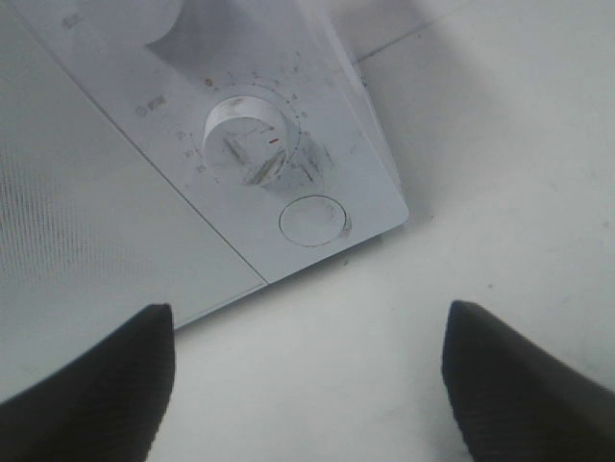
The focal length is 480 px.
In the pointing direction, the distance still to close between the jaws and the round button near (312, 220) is 13.4 centimetres.
